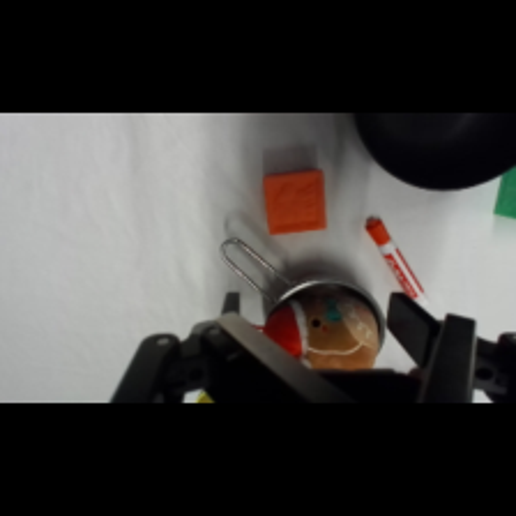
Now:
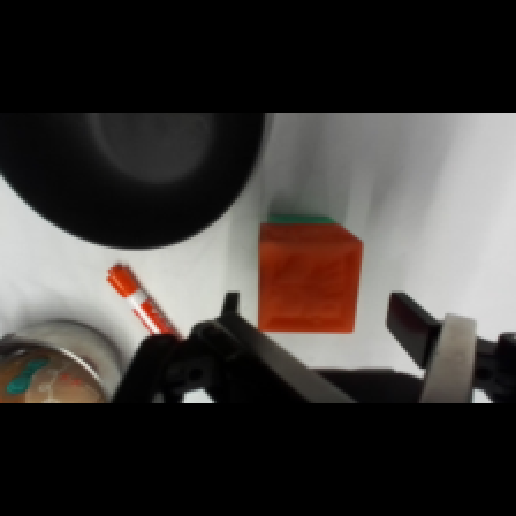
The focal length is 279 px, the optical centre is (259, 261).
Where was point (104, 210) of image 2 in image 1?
[401, 167]
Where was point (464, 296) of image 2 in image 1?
out of view
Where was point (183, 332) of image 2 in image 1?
[414, 272]
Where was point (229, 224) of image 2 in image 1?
hidden
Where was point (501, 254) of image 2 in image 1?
out of view
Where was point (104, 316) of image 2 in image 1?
[350, 264]
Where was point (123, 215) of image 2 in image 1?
[413, 170]
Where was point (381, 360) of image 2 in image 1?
out of view
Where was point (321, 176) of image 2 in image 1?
out of view
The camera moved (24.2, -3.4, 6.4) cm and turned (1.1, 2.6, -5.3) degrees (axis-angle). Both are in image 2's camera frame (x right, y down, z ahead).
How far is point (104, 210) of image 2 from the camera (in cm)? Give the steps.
Same point in image 1: (401, 167)
Lens distortion: small
Without the rotation = (401, 167) rotated by (-1.1, -2.6, 5.3) degrees = (392, 187)
Shift in x = 392 − 104 = 288 px
Pixels from centre = 392 − 259 = 133 px
Depth = (focal length × move right − pixels from centre × move ahead) / shift = (279 × 24.2 − 133 × 6.4) / 288 = (6751.8 − 851.2) / 288 = 5900.6 / 288 = 20.5 cm
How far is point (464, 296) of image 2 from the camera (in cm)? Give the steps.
Same point in image 1: out of view, so can't triangulate
Depth ≈ 25.8 cm
